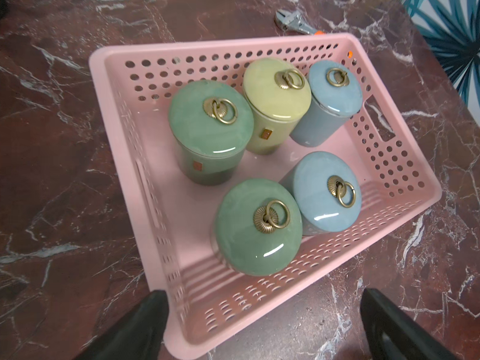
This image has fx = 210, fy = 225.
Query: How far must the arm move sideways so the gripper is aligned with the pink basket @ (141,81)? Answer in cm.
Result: 13.5 cm to the left
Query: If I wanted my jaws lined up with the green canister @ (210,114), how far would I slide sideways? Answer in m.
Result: 0.048 m to the left
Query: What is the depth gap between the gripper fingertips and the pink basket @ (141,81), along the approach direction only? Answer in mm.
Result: 186 mm
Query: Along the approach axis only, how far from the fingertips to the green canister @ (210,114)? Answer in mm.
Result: 127 mm
